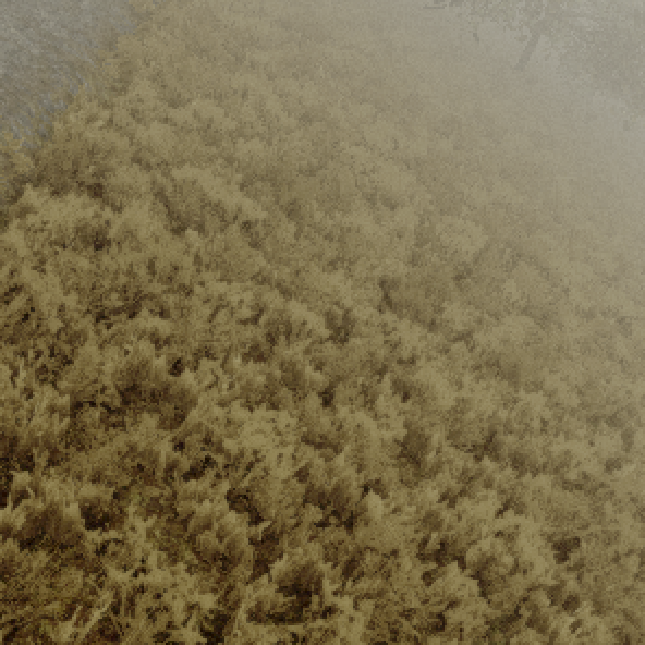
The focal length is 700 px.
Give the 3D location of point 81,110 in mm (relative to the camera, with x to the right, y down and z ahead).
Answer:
(-2654, -2408, 8370)

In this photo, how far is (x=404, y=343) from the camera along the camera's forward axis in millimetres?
7281

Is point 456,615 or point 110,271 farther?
point 110,271

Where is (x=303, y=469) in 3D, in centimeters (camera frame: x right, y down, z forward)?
(-11, 120, 576)

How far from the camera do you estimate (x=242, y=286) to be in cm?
717

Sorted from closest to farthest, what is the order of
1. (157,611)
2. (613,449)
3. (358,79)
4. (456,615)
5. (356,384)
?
(157,611), (456,615), (356,384), (613,449), (358,79)

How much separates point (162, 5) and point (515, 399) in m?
9.42

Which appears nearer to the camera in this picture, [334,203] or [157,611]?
[157,611]

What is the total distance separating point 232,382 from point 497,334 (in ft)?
13.8

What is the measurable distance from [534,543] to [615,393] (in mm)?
3911

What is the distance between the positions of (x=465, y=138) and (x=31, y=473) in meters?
14.1

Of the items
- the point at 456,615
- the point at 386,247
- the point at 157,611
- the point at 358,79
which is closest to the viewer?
the point at 157,611

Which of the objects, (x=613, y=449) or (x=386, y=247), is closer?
(x=613, y=449)

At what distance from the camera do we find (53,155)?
276 inches

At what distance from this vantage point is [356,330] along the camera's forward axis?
7.55 m

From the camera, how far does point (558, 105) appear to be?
1149 inches

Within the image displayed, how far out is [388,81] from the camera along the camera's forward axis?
1620cm

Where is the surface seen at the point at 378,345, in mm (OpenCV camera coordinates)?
(625, 242, 7319)

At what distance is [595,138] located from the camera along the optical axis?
25789mm

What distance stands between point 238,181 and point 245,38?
5.54 meters

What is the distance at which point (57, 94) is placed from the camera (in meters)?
8.41

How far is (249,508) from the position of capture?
5.35 meters
